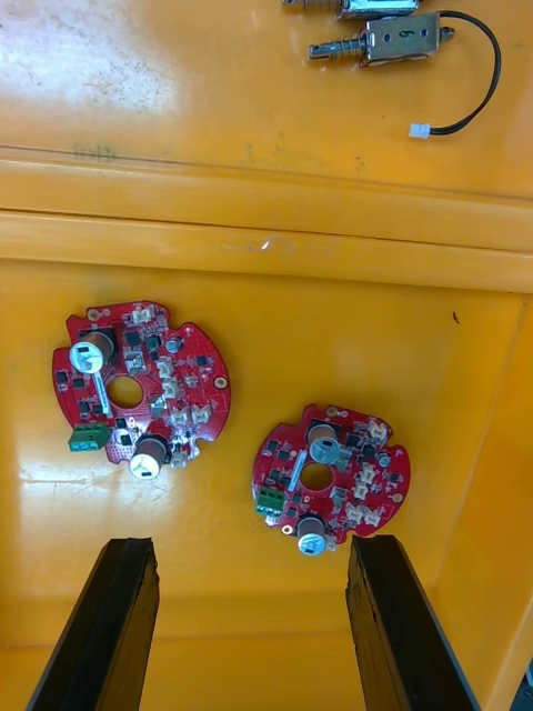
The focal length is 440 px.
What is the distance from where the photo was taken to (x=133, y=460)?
22.0 cm

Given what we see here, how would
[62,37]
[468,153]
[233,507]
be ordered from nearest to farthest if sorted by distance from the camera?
[62,37]
[468,153]
[233,507]

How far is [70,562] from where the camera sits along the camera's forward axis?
0.271 m

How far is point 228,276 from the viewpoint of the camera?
216 millimetres

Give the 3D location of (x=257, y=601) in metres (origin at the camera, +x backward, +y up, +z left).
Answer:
(-0.299, -0.177, -0.001)

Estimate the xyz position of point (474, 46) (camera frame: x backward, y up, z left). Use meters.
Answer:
(-0.192, 0.133, -0.097)

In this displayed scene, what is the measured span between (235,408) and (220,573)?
0.124 metres

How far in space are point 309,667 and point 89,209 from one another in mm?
325

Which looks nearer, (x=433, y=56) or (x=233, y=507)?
(x=433, y=56)

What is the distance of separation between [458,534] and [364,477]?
96 mm

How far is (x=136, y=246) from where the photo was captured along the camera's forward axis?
14.4 cm

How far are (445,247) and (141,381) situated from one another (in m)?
0.151

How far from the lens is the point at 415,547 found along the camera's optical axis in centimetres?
29.4

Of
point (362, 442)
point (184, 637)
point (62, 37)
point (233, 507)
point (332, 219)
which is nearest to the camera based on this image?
point (332, 219)

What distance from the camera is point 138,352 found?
214 millimetres

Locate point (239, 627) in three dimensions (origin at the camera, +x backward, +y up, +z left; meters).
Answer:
(-0.306, -0.200, 0.012)

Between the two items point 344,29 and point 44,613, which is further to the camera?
point 44,613

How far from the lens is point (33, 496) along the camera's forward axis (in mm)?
251

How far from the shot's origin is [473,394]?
25.6 cm

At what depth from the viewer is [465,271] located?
15.8 cm

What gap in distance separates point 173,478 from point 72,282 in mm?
124

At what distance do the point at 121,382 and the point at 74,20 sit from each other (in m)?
0.159

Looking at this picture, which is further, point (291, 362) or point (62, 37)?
point (291, 362)
